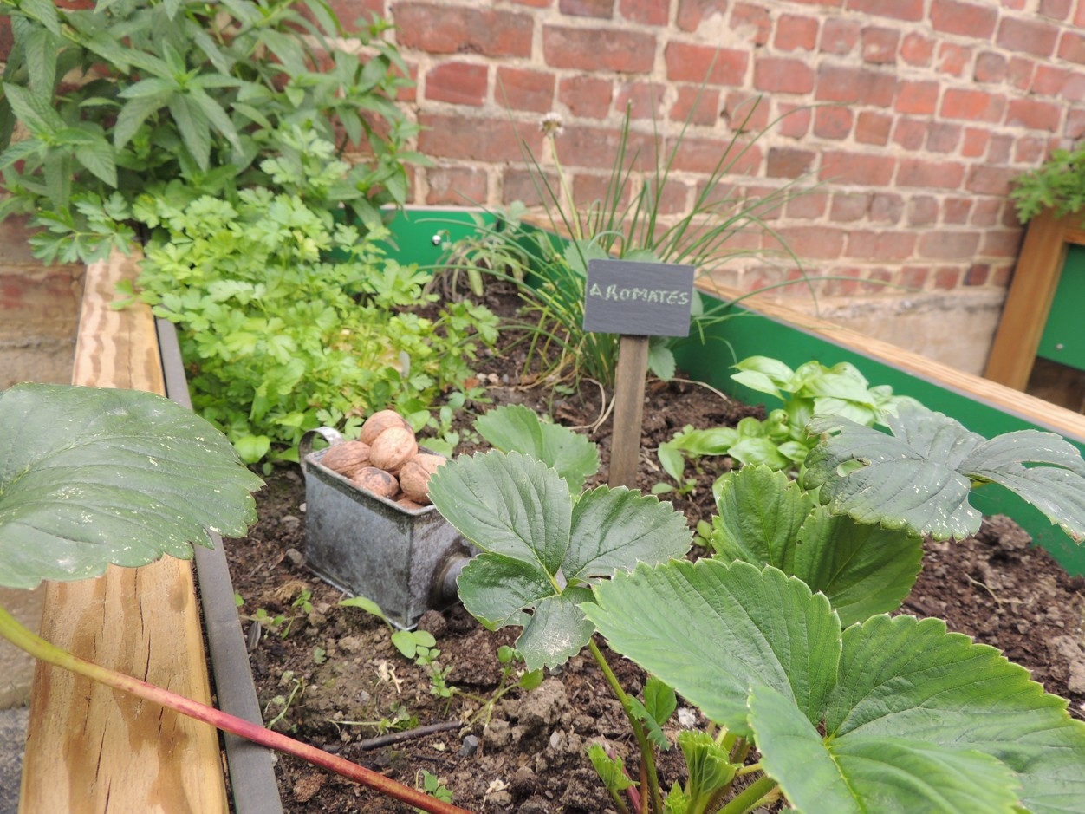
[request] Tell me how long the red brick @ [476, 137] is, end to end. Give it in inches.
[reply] 7.3 in, roughly.
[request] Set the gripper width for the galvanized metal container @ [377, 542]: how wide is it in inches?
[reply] It's about 5.2 in across.
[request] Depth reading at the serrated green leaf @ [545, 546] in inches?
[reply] Depth: 24.0 in.
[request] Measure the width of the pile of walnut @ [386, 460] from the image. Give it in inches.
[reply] About 3.3 in, judging by the image.
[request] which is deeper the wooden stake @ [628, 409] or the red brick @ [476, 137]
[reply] I think the red brick.
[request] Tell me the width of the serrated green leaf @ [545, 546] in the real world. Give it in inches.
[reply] Maybe 6.2 in.
